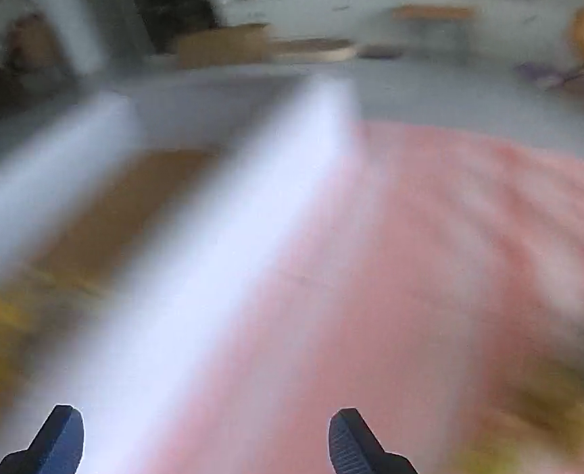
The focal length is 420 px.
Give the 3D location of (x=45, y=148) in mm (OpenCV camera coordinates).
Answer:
(-285, -117, 429)

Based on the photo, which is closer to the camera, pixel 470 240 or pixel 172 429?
pixel 172 429

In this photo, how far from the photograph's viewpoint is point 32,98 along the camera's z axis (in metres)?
3.324

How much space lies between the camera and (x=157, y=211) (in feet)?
1.363

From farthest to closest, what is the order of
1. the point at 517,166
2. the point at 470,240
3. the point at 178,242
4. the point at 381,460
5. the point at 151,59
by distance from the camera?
the point at 151,59 > the point at 517,166 > the point at 470,240 > the point at 178,242 > the point at 381,460

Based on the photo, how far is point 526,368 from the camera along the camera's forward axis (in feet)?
0.748

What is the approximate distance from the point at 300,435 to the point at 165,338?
96 mm

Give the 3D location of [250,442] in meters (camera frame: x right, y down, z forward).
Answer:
(-0.021, 0.117, 0.217)

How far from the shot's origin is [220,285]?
271 mm

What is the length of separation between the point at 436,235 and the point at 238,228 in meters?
0.164

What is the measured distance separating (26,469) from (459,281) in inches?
11.40

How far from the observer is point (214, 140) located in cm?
49.9

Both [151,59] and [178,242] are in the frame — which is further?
[151,59]

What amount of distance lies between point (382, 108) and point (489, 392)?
173.1 centimetres

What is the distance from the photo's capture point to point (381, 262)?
31.6 cm

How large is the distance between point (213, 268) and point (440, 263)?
0.563ft

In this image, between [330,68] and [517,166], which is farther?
[330,68]

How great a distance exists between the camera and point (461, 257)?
30.9 centimetres

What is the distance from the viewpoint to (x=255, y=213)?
0.979ft

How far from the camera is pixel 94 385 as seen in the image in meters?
0.176

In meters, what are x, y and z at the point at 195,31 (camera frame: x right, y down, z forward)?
(-0.658, -1.622, 2.902)

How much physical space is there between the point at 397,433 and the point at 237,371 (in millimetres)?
110

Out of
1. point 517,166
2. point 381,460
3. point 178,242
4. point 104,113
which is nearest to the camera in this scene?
point 381,460
